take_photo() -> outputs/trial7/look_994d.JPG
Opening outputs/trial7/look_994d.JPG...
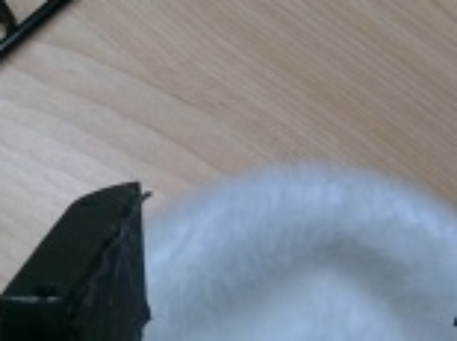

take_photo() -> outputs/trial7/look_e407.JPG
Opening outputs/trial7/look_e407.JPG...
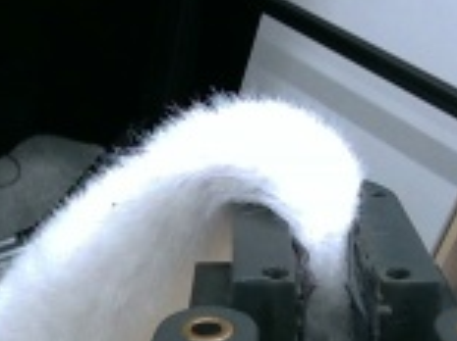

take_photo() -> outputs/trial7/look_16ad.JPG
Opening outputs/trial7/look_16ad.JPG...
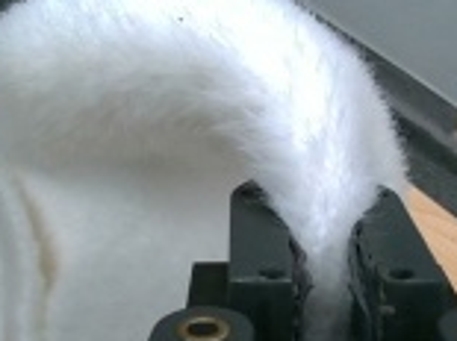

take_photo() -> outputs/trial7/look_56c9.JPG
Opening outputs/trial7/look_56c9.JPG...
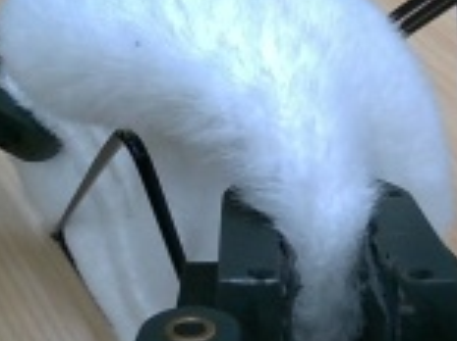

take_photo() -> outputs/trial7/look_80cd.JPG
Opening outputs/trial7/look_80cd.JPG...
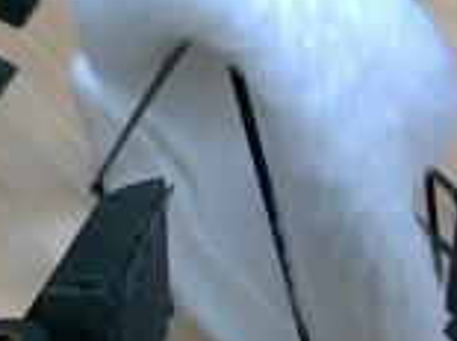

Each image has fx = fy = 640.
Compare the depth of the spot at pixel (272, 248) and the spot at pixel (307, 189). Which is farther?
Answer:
The spot at pixel (272, 248), it's more distant.
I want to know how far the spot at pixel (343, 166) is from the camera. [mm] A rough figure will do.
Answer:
That's 163mm.
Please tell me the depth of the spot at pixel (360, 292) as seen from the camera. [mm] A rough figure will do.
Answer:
I'd say 178mm.
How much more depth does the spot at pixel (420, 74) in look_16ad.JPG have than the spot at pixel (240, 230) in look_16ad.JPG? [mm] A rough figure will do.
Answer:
I'd say 1490mm.
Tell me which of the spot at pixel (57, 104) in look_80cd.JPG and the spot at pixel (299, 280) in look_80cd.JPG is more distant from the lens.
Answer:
The spot at pixel (57, 104) in look_80cd.JPG, by depth.
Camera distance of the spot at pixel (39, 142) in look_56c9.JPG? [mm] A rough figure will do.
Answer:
248mm from the camera.
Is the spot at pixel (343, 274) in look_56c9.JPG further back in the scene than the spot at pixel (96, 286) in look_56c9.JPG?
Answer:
nope
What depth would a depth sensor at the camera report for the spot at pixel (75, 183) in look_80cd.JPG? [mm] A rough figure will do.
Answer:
Roughly 339mm from the viewpoint.
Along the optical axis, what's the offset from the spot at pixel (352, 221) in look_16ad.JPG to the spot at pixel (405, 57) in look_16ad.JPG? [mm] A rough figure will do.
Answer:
Estimated 1496mm.
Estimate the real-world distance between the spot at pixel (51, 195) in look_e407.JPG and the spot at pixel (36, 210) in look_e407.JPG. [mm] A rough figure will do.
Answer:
Around 79mm.
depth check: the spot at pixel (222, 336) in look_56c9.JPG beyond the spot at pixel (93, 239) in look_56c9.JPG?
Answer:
nope
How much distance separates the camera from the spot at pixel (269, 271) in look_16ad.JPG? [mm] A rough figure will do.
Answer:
81mm, roughly.
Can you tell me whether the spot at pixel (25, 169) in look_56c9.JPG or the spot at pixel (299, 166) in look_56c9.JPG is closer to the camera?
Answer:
It looks like the spot at pixel (299, 166) in look_56c9.JPG is nearer.
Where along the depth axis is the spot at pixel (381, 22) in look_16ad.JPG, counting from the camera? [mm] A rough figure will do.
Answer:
The camera is 1599mm from the spot at pixel (381, 22) in look_16ad.JPG.
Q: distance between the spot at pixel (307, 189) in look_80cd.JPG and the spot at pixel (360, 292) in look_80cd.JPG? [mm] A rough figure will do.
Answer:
Estimated: 35mm.
